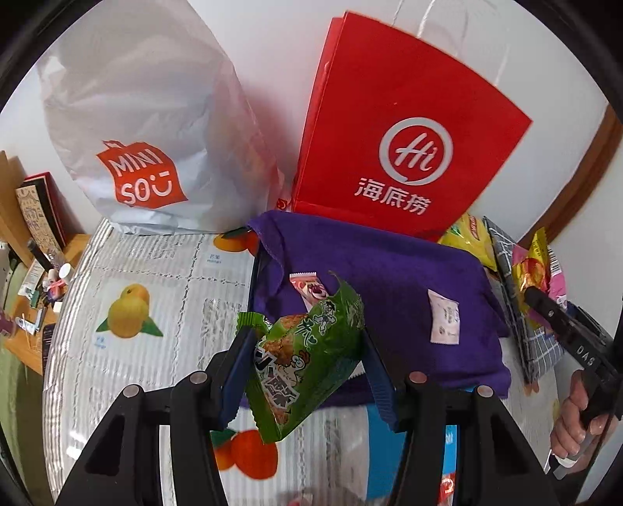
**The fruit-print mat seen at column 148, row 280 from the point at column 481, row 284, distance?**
around 0.451 m

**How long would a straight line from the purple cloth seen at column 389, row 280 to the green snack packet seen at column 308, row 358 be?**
around 0.229 m

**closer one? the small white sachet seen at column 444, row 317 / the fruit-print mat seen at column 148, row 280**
the fruit-print mat

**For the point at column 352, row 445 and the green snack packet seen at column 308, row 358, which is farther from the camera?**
the point at column 352, row 445

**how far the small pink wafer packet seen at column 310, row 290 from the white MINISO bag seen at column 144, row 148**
around 0.217 m

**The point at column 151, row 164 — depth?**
around 0.173 m

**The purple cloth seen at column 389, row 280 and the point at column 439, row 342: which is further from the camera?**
the purple cloth seen at column 389, row 280

